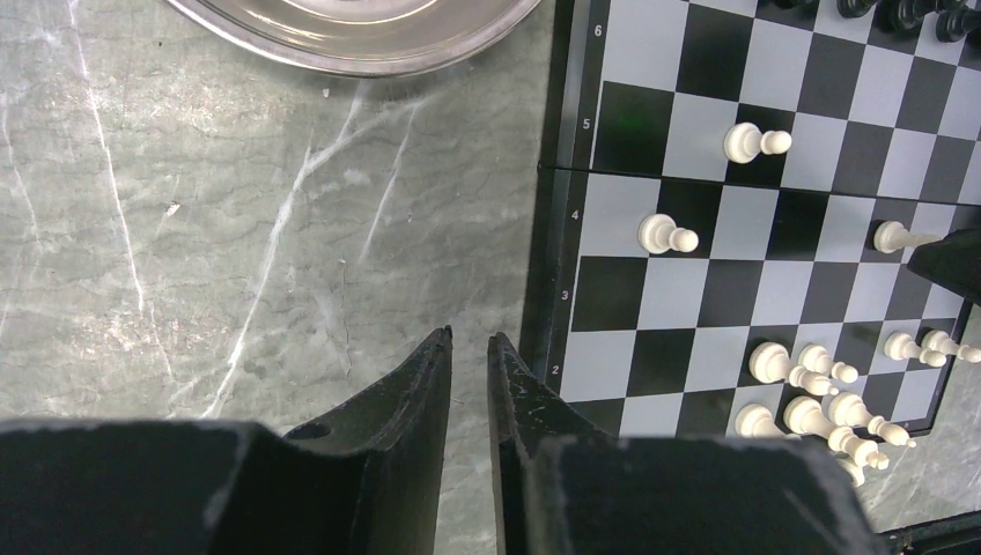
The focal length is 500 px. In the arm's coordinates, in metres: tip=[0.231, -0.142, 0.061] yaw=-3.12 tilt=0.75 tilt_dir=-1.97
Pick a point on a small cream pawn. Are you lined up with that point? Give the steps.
Small cream pawn: at (900, 349)
Where the gripper would land, going straight down: (427, 298)
Gap right in the picture ≈ 0.253 m
Gap up in the picture ≈ -0.041 m
Picture right, in the arm's axes = (cos(yaw), sin(yaw)) = (cos(-3.12), sin(-3.12)) = (-1.000, -0.022)
Picture up, in the arm's axes = (-sin(yaw), cos(yaw)) = (0.022, -1.000)
Move = gap right * picture right + gap up * picture up = 0.253 * (-1.000, -0.022) + (-0.041) * (0.022, -1.000) = (-0.254, 0.035) m
Goal = tip + move = (0.231, -0.142) + (-0.254, 0.035) = (-0.023, -0.107) m
Distance to move = sqrt((-0.254)^2 + 0.035^2) = 0.256 m
Lined up (within 0.02 m)? 0.256 >= 0.02, so no
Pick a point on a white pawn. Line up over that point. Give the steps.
White pawn: at (747, 141)
Where the gripper would land, going straight down: (427, 298)
Gap right in the picture ≈ 0.123 m
Gap up in the picture ≈ 0.062 m
Picture right, in the arm's axes = (cos(yaw), sin(yaw)) = (cos(-3.12), sin(-3.12)) = (-1.000, -0.022)
Picture up, in the arm's axes = (-sin(yaw), cos(yaw)) = (0.022, -1.000)
Move = gap right * picture right + gap up * picture up = 0.123 * (-1.000, -0.022) + 0.062 * (0.022, -1.000) = (-0.122, -0.065) m
Goal = tip + move = (0.231, -0.142) + (-0.122, -0.065) = (0.109, -0.207) m
Distance to move = sqrt((-0.122)^2 + (-0.065)^2) = 0.138 m
Lined up before the move (within 0.02 m)? 0.138 >= 0.02, so no
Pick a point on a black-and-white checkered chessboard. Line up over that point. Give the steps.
Black-and-white checkered chessboard: at (686, 68)
Where the gripper would land, going straight down: (427, 298)
Gap right in the picture ≈ 0.096 m
Gap up in the picture ≈ 0.089 m
Picture right, in the arm's axes = (cos(yaw), sin(yaw)) = (cos(-3.12), sin(-3.12)) = (-1.000, -0.022)
Picture up, in the arm's axes = (-sin(yaw), cos(yaw)) = (0.022, -1.000)
Move = gap right * picture right + gap up * picture up = 0.096 * (-1.000, -0.022) + 0.089 * (0.022, -1.000) = (-0.094, -0.091) m
Goal = tip + move = (0.231, -0.142) + (-0.094, -0.091) = (0.137, -0.233) m
Distance to move = sqrt((-0.094)^2 + (-0.091)^2) = 0.131 m
Lined up before the move (within 0.02 m)? 0.131 >= 0.02, so no
